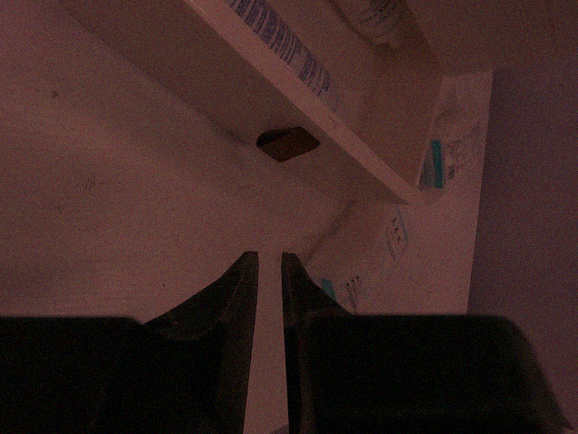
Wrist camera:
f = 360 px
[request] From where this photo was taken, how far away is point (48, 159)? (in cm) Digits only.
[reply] 17.0
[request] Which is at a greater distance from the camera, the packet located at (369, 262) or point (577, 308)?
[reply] point (577, 308)
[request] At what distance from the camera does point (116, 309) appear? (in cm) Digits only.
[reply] 20.1
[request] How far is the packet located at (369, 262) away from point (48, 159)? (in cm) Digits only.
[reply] 23.7
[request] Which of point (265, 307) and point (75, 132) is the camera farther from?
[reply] point (265, 307)
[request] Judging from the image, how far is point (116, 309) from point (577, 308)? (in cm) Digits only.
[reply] 72.0
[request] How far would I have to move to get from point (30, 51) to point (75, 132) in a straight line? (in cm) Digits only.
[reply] 3.8
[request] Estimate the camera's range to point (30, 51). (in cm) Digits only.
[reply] 16.2
